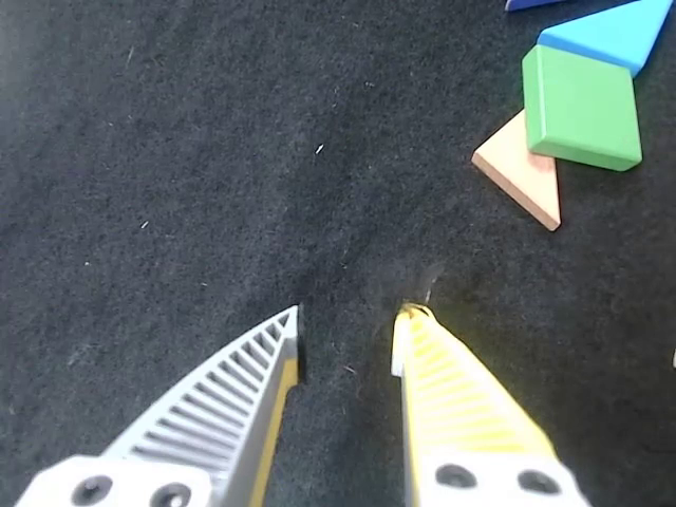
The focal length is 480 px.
Depth to the spot at pixel (146, 348), please. Report lengths in meters. 0.156 meters.
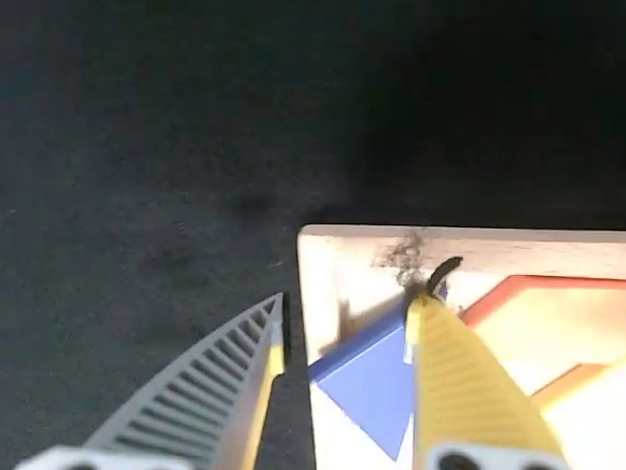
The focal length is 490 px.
Depth to the spot at pixel (88, 152), please. Report lengths in meters. 0.137 meters.
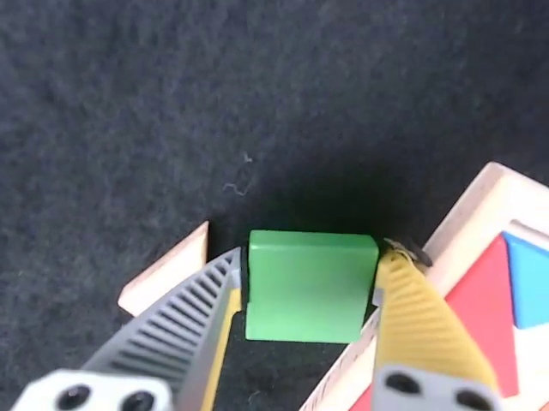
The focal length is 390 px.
Depth to the spot at pixel (314, 198), please. Report lengths in meters. 0.105 meters.
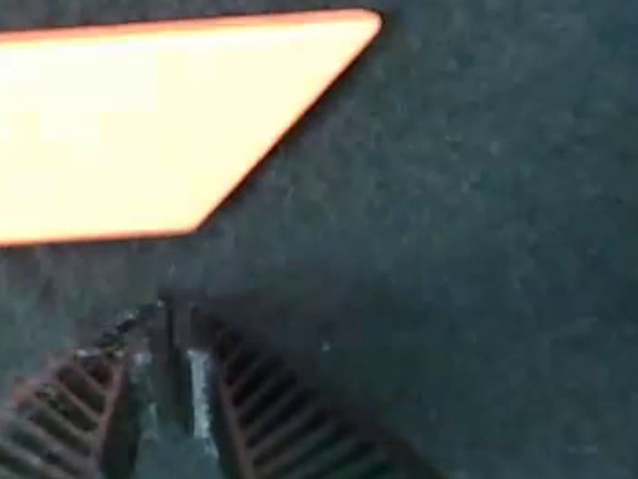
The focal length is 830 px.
Depth to the spot at pixel (380, 175), please. Report lengths in meters. 0.115 meters.
